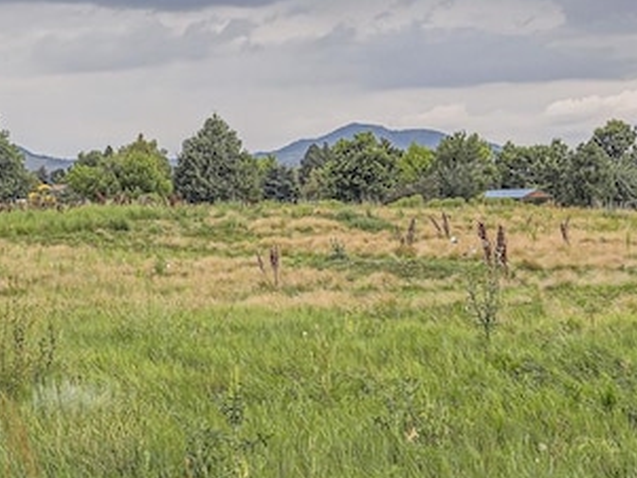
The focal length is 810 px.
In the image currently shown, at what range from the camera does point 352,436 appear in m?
5.08

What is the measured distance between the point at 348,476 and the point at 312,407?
162 centimetres

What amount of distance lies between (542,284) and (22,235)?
17546 mm

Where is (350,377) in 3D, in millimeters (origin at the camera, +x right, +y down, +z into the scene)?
(237, 1142, 6914)

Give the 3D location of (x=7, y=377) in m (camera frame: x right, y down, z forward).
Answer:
(-2.54, 1.15, 6.40)

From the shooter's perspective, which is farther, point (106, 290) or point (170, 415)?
point (106, 290)

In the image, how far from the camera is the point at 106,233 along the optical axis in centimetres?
2767

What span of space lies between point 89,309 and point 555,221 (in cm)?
2450

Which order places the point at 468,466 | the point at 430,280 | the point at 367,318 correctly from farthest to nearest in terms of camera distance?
the point at 430,280
the point at 367,318
the point at 468,466

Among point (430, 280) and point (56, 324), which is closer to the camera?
point (56, 324)

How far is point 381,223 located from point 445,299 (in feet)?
60.0

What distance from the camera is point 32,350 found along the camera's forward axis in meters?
7.26

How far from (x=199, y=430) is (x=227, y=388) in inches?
72.5

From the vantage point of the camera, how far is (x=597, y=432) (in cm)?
551

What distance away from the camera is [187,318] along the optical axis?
10310mm

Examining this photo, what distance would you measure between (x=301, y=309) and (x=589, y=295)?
5615 mm

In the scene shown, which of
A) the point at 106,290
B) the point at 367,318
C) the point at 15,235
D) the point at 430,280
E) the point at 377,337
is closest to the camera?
the point at 377,337

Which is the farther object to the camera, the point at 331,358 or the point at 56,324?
the point at 56,324

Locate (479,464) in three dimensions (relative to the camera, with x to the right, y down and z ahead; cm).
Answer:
(82, 118, 456)

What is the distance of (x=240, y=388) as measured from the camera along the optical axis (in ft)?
20.9

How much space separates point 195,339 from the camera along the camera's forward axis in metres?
8.69

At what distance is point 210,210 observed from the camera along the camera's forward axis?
34.7m

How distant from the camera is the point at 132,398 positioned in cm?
569
